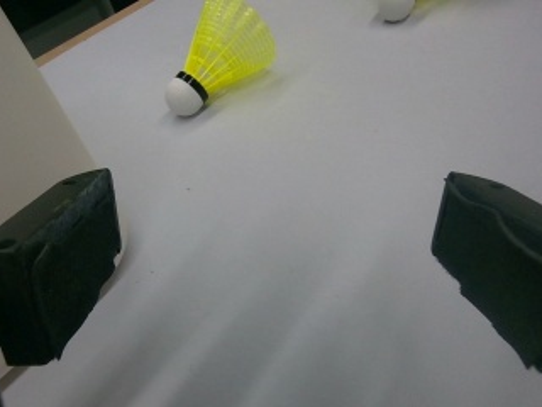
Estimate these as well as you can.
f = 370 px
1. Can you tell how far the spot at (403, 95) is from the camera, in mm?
235
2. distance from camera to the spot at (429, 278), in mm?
148
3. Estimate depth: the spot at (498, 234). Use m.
0.076
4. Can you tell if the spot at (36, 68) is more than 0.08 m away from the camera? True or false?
True
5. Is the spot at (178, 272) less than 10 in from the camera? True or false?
True
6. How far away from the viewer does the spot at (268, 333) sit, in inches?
5.6
